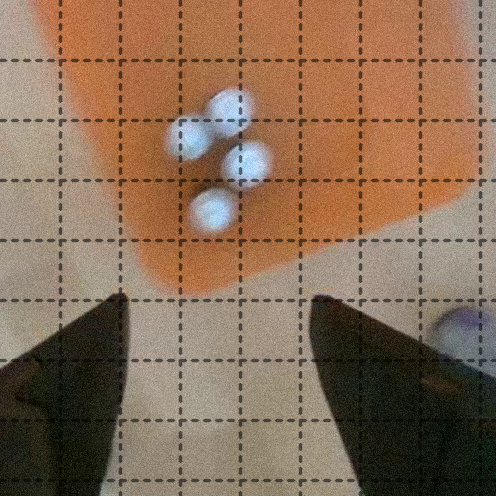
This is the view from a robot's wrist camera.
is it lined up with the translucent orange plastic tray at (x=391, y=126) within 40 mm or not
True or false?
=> False.
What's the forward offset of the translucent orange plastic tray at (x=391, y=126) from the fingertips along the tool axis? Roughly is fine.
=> 124 mm.
